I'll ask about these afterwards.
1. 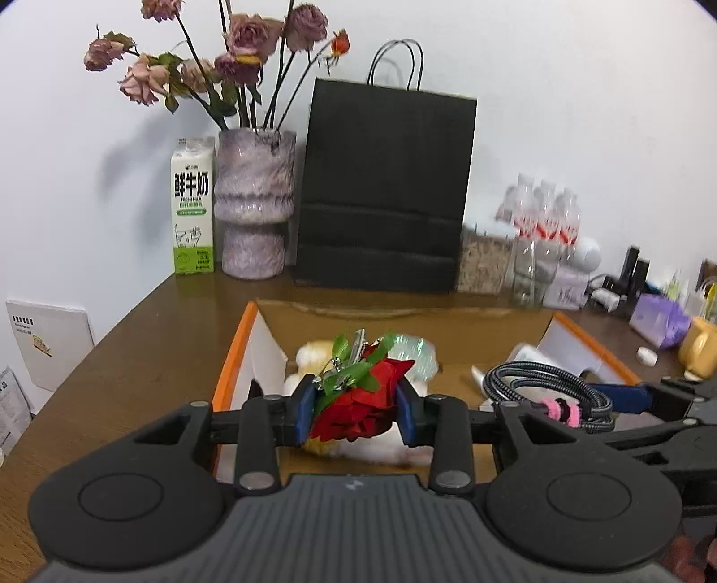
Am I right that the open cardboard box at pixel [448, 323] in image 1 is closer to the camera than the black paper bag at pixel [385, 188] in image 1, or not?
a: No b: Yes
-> b
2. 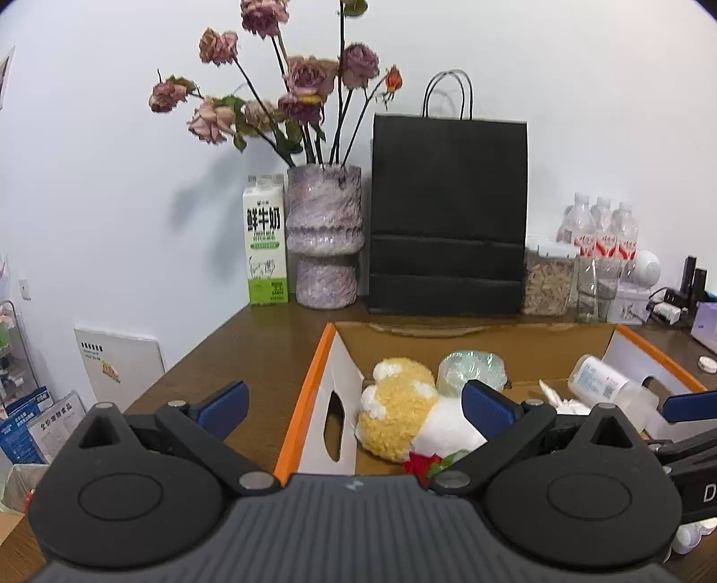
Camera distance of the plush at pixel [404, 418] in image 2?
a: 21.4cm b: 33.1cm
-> a
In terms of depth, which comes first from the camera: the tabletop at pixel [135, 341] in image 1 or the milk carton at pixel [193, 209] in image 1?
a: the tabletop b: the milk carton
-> a
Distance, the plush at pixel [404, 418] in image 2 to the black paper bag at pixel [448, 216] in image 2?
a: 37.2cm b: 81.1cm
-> a
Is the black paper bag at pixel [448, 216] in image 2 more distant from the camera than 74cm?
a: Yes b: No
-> b
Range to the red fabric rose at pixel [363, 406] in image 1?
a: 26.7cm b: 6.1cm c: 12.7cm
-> c
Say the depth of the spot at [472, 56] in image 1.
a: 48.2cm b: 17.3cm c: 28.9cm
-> a
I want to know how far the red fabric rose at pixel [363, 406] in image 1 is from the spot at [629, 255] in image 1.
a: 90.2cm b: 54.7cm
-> a
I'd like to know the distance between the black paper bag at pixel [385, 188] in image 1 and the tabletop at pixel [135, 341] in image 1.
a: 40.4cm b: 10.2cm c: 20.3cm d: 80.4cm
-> a
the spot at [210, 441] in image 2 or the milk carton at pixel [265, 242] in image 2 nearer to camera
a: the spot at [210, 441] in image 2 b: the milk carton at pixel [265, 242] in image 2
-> a
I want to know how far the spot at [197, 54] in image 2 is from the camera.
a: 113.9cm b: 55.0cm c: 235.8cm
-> b
